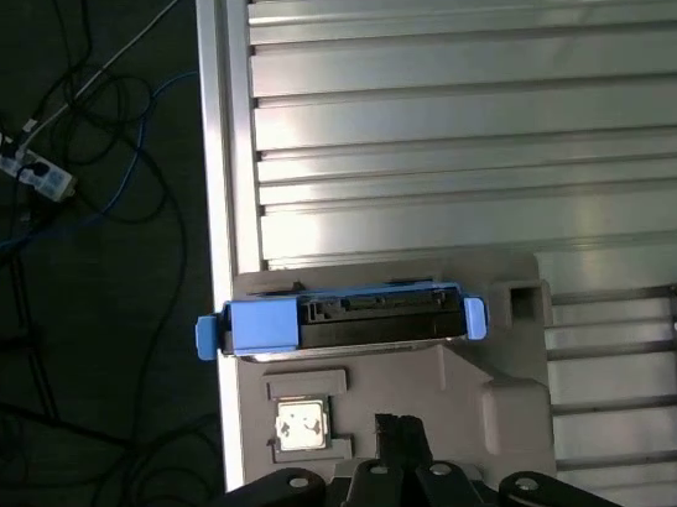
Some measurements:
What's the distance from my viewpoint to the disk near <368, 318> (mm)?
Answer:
196 millimetres
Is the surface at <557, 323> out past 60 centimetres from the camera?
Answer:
no
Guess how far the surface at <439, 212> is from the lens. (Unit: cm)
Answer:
34.9 centimetres
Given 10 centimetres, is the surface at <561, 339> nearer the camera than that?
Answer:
no
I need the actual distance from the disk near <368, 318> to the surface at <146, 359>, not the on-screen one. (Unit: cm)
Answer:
107.7 centimetres
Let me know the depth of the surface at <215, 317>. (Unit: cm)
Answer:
19.3 centimetres
